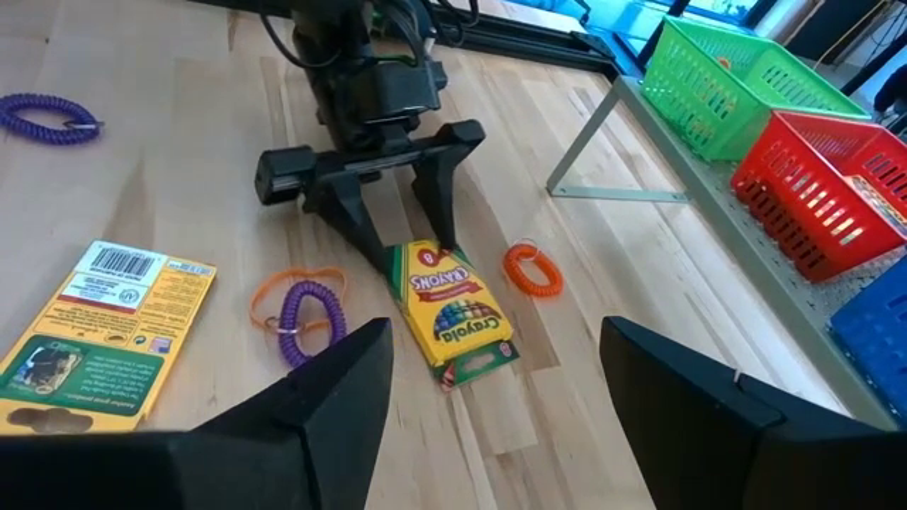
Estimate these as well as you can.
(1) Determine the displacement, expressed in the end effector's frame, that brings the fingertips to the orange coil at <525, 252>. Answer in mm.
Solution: right by 42 mm / down by 87 mm / forward by 282 mm
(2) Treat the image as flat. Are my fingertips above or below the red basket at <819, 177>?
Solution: below
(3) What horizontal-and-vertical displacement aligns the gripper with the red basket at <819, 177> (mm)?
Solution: right by 198 mm / up by 2 mm
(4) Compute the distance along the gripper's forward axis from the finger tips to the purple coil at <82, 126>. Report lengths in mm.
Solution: around 238 mm
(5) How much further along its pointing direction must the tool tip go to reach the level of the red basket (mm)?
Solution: around 169 mm
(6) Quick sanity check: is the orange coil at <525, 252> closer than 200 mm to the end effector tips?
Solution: no
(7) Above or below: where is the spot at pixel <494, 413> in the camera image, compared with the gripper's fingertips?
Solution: below
